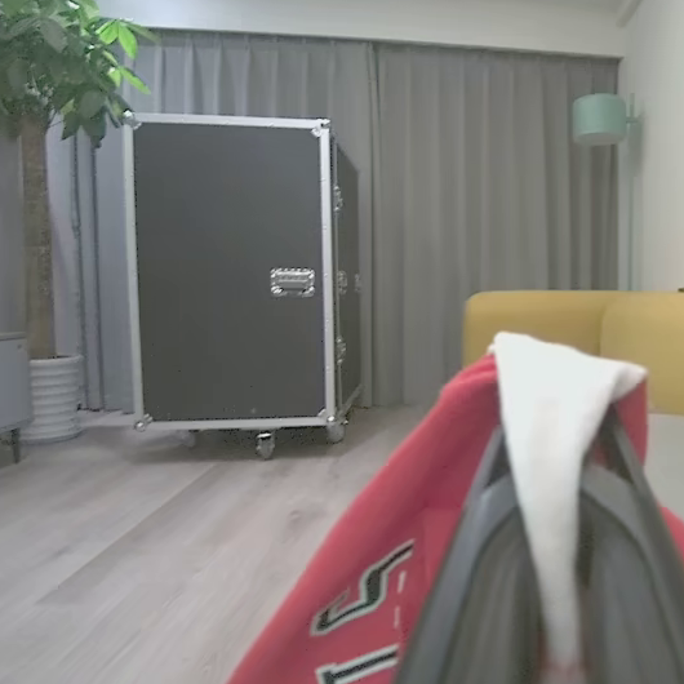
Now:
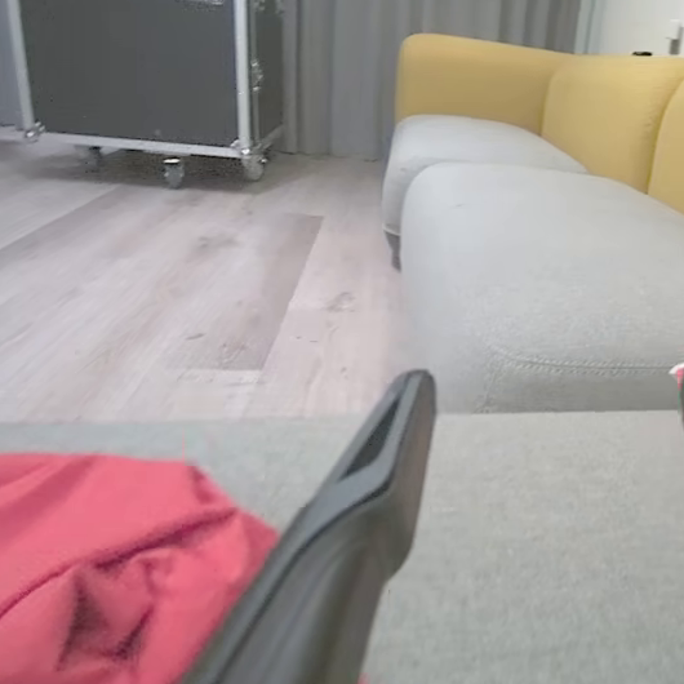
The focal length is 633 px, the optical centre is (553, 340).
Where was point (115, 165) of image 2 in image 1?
[211, 441]
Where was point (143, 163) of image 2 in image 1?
[238, 438]
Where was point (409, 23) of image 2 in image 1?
[469, 279]
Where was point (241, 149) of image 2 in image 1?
[327, 416]
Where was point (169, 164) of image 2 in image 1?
[262, 438]
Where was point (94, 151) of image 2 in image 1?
[194, 432]
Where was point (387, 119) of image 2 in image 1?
[454, 367]
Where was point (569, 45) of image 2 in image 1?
[613, 279]
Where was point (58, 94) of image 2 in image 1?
[167, 387]
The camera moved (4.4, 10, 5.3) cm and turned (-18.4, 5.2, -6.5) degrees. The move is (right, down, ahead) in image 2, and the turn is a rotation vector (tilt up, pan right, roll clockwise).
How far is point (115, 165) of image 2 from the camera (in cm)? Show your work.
Match in image 1: (211, 441)
Lens distortion: too large to triangulate
Depth by eye: about 242.2 cm
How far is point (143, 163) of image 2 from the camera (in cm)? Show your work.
Match in image 1: (238, 438)
Lens distortion: too large to triangulate
Depth by eye: about 252.7 cm
